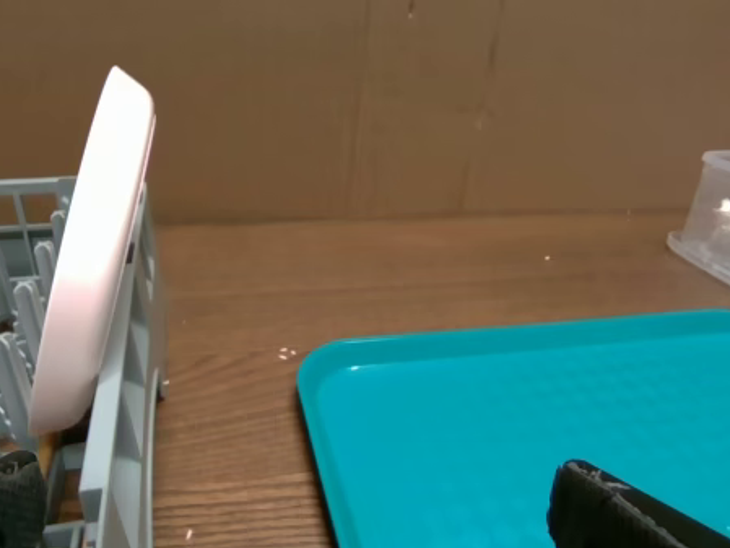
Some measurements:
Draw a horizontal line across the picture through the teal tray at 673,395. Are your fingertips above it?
no
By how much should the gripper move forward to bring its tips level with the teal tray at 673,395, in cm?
22.9 centimetres
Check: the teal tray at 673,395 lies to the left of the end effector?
no
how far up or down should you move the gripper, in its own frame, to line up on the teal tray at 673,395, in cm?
15.4 centimetres down
